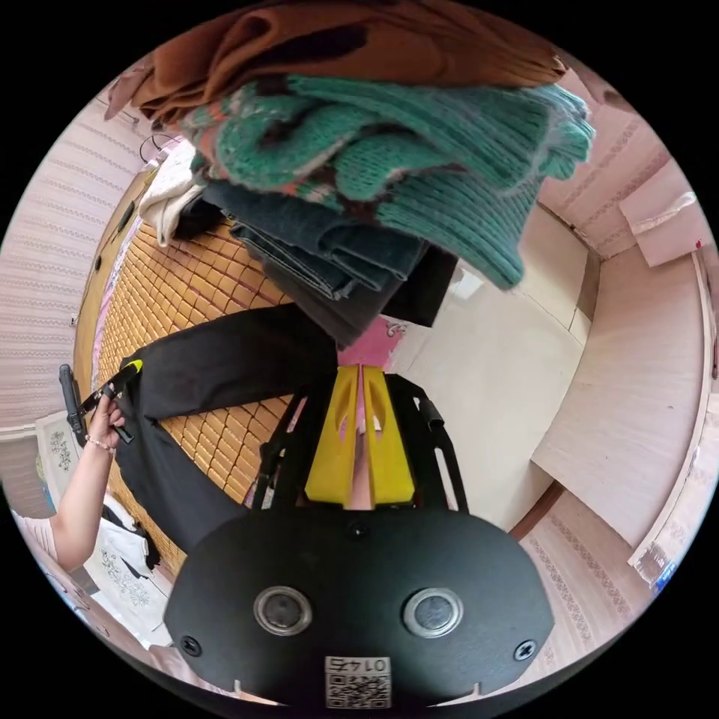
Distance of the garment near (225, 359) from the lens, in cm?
About 24.3 cm
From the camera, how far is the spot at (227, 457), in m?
About 0.258 m
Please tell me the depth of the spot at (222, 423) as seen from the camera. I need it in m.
About 0.256 m
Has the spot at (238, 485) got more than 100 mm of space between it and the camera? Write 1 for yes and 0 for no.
1
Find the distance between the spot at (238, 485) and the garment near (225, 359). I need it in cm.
About 18.7 cm
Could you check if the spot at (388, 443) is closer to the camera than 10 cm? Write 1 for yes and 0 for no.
1
